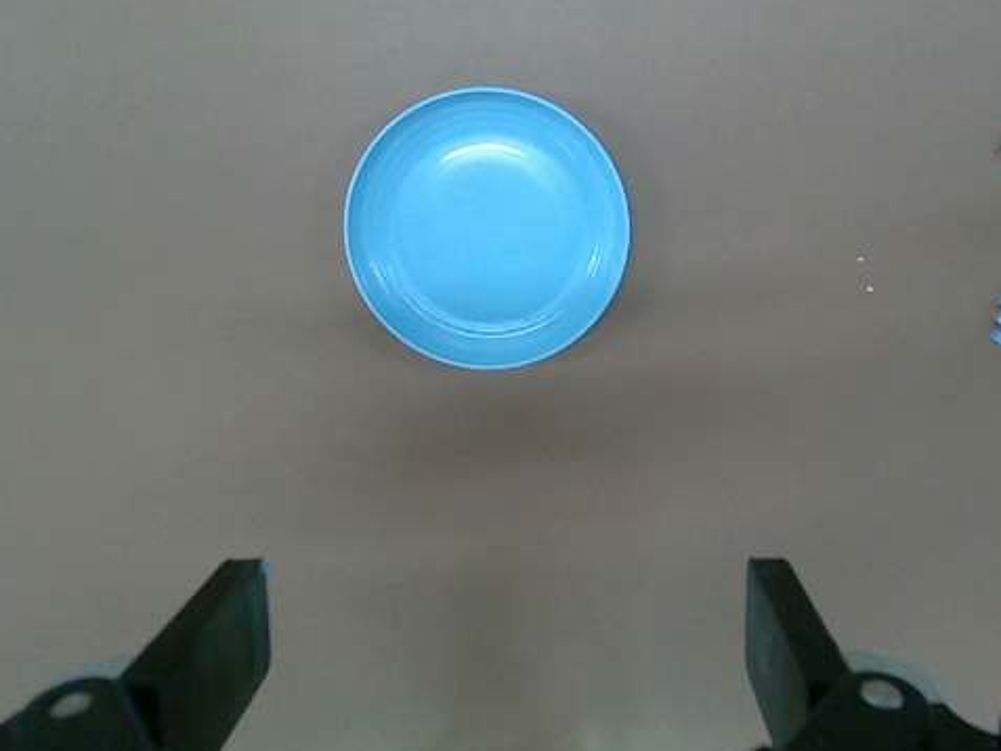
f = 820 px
Question: Determine the physical width of the blue plate at column 485, row 208. Say it as you would aloud.
Answer: Twenty centimetres.

Question: Tell me how far into the scene the blue plate at column 485, row 208 sits, measured from the camera. Say it as you would aloud.
Answer: Fifty-eight centimetres.

